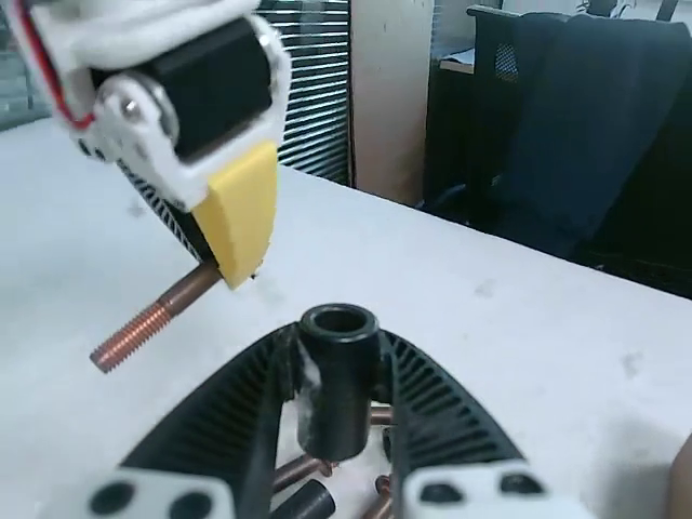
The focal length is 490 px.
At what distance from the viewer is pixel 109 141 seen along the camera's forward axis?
11.9cm

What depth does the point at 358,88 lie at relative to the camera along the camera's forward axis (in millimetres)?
1250

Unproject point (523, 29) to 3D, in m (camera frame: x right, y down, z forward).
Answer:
(0.166, -0.228, 0.486)

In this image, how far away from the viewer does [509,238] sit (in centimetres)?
51.4

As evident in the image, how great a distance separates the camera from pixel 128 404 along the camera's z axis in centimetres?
26.5

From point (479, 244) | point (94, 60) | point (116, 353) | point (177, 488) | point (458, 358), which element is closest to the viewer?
point (177, 488)

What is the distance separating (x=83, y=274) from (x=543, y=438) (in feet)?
1.074

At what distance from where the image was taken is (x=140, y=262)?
1.245 ft

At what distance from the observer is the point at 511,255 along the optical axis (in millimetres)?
446

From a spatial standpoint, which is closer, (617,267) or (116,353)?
(116,353)

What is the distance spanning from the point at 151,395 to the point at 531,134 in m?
0.410

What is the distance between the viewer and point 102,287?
34.8cm

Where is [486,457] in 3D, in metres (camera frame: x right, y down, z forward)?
(0.022, 0.034, 0.084)

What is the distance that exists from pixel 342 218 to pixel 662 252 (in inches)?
15.99

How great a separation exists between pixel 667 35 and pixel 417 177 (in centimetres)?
122.1

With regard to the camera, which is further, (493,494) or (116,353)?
(116,353)

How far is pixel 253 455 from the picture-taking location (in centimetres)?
8.6
